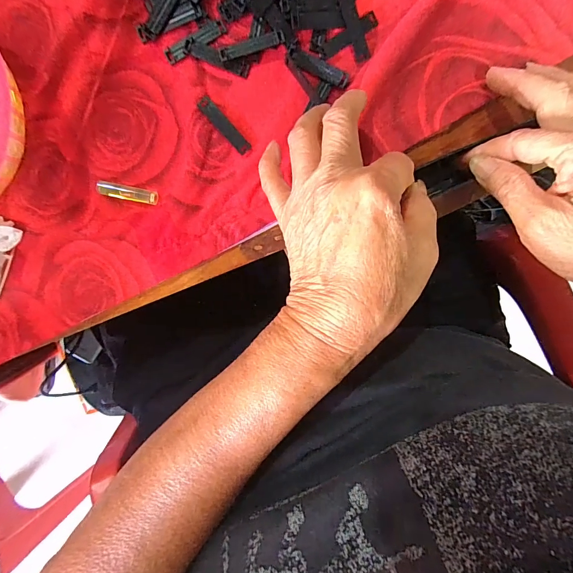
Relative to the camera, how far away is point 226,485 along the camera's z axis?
18.2 centimetres

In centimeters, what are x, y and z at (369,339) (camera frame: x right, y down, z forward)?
(4.4, 2.8, 17.8)

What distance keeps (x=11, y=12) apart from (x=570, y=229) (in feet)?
1.233

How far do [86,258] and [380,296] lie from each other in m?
0.214

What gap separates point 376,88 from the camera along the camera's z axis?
0.238 meters

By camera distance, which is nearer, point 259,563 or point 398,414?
point 259,563

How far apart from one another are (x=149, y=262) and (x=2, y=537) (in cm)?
53.0

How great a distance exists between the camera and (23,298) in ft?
0.818

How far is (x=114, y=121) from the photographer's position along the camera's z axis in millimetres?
240

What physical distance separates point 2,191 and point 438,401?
0.320m

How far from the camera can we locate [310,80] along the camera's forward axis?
0.243 metres

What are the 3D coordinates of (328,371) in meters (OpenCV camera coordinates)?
(0.022, 0.044, 0.176)

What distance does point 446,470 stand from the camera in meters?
0.157

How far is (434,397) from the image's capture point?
0.670 ft

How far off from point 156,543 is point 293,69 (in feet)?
0.996

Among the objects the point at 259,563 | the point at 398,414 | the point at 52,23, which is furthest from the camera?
the point at 52,23

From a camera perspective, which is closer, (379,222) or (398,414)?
(379,222)

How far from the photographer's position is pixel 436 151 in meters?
0.257

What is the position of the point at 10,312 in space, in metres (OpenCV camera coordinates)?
(-0.205, 0.019, 0.249)

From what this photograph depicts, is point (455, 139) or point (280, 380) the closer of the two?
point (280, 380)

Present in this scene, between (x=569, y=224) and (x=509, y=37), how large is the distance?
0.161m

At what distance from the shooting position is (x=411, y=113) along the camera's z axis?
250 mm

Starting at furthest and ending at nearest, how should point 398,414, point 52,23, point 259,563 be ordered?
point 52,23 → point 398,414 → point 259,563
